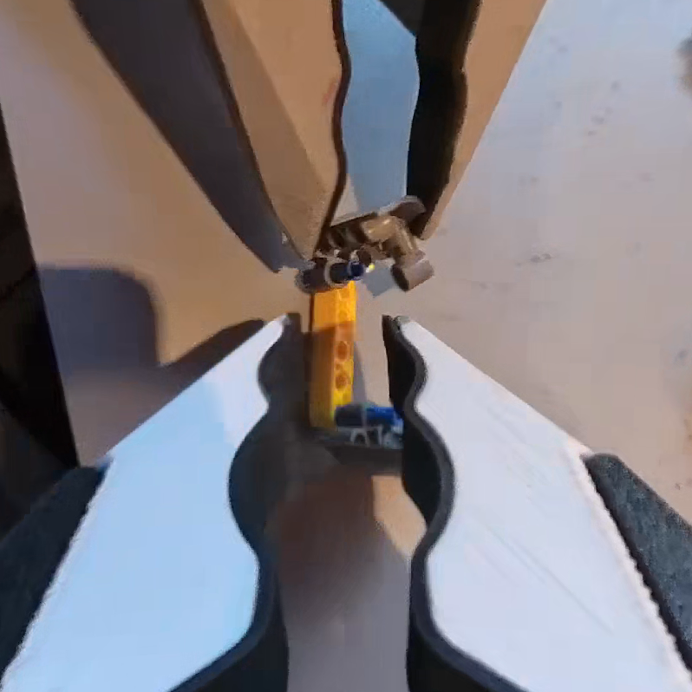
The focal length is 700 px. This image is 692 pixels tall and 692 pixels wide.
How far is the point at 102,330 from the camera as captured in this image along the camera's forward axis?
0.17 meters

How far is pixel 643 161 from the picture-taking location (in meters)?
0.22

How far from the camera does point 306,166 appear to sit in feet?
0.45

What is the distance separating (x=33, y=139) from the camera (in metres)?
0.17

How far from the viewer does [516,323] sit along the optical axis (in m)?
0.20

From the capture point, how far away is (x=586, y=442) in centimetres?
20.3
